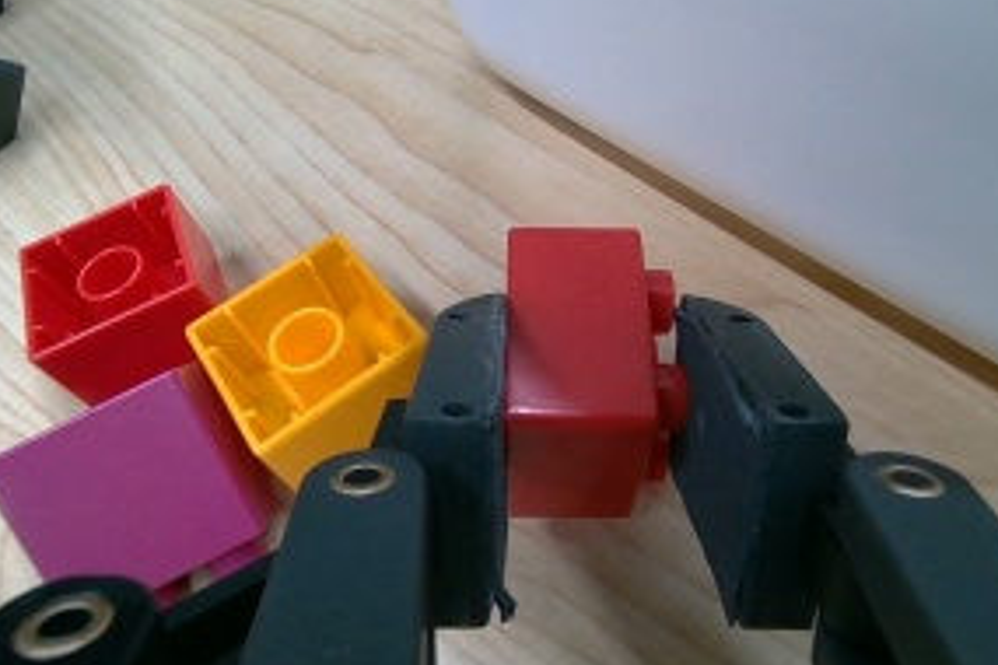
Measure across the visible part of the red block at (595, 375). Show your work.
Actual size ≈ 4.2 cm
Opposite edges: (595, 232), (595, 516)
Size in the image = 516 − 232 = 284 px
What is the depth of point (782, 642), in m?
0.11
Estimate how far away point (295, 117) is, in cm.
19.7
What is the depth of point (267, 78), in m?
0.21
